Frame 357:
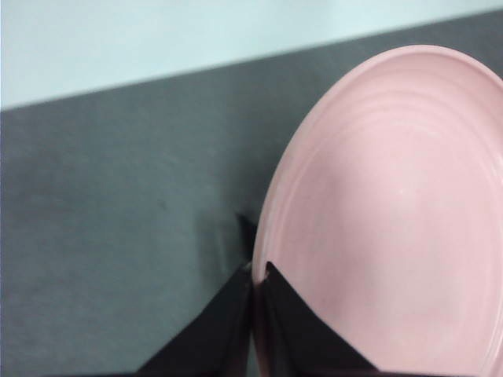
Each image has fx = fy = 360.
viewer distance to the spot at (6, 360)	48.5cm
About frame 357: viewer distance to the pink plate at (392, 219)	17.2cm
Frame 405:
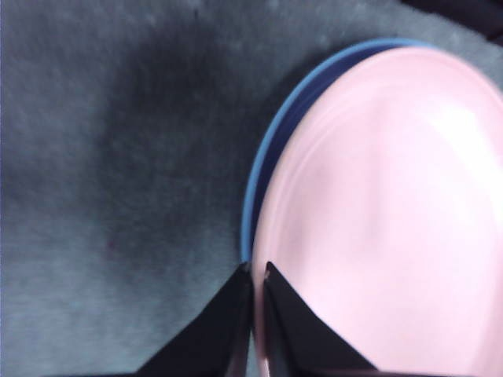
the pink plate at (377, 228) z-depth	17.1cm
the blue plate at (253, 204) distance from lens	17.2cm
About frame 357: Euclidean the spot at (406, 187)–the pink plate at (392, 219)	1.8cm
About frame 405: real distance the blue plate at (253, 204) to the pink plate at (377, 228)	6.0cm
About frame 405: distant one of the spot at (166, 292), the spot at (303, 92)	The spot at (303, 92)
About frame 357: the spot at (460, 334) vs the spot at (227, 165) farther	The spot at (227, 165)
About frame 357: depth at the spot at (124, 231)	56.1cm
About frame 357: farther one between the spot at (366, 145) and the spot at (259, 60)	The spot at (259, 60)
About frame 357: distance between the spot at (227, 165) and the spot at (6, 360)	42.0cm
